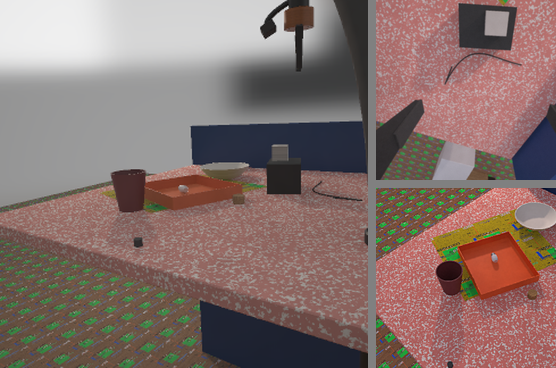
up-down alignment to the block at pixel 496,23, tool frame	up: 5.1 centimetres
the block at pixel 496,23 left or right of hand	right
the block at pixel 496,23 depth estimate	26.6 centimetres
